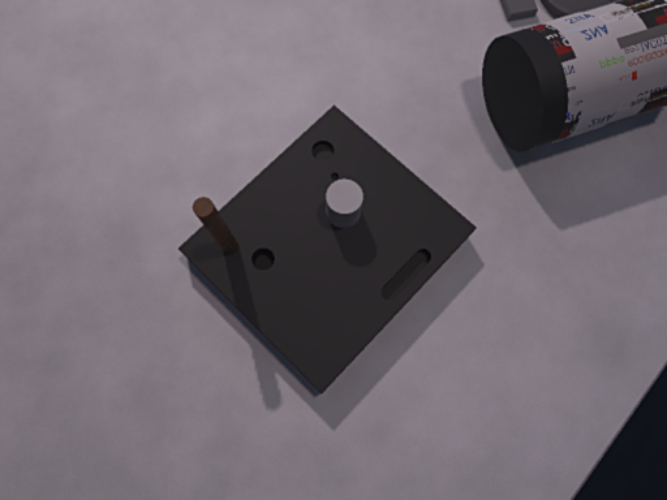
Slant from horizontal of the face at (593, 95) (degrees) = 48 degrees
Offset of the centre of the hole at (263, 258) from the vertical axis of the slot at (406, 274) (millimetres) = 81 mm
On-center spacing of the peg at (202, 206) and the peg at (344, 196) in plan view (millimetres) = 68 mm
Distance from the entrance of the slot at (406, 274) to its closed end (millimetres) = 7 mm
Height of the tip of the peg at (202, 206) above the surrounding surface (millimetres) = 66 mm
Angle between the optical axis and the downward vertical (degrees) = 15 degrees
